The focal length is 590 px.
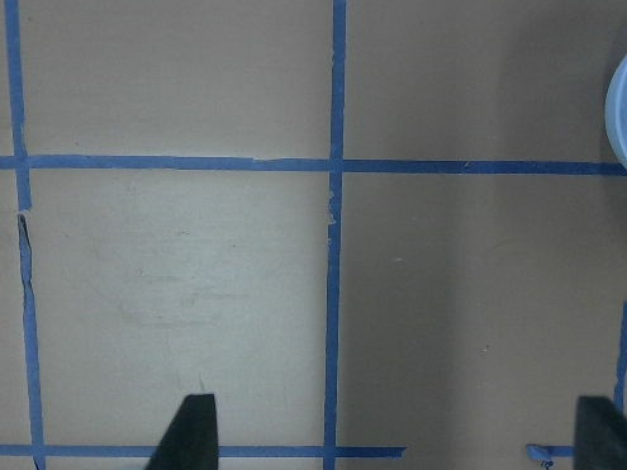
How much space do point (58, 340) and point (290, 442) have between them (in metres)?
0.208

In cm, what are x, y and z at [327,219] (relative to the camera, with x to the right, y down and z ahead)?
(1.1, -1.2, 46.2)

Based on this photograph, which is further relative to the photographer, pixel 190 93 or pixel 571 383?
pixel 571 383

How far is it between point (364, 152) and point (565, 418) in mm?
281

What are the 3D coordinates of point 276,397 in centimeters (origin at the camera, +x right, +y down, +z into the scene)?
(-3.0, 13.4, 49.1)

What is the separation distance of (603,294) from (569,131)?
0.446 feet

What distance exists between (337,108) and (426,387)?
0.239m

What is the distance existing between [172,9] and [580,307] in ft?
1.296

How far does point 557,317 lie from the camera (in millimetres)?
476

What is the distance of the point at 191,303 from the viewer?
476 mm

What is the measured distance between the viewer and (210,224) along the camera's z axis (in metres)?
0.464

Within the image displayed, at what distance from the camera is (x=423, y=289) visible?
0.473m

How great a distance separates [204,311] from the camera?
0.477 meters

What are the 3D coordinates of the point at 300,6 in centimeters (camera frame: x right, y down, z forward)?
(-0.9, -17.0, 43.3)

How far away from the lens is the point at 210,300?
47.5cm

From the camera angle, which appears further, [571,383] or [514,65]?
[571,383]

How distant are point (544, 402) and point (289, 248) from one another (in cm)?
24.9

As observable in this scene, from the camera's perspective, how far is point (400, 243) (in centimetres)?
46.6

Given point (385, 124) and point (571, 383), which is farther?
point (571, 383)

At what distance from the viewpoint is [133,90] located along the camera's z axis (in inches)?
17.55

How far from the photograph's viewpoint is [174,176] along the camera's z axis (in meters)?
0.457
